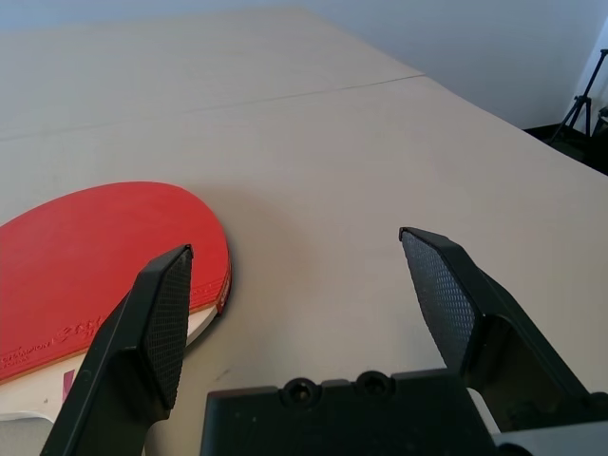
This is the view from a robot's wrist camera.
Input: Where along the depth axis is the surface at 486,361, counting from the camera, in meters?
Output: about 0.09 meters
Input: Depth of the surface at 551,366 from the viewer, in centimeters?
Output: about 7 centimeters
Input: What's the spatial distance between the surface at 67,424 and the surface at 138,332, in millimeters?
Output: about 22 millimeters
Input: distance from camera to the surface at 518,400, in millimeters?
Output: about 79 millimeters
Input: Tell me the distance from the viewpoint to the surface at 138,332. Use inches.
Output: about 3 inches
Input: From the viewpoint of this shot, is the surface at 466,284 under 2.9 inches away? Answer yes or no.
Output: no
